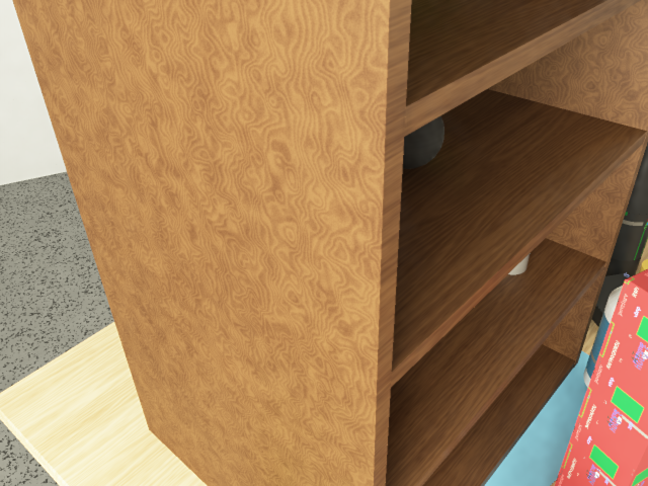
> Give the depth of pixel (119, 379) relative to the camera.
about 0.721 m
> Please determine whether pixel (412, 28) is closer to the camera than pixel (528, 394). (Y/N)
Y
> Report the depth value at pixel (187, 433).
about 0.567 m
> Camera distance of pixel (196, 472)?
about 0.606 m
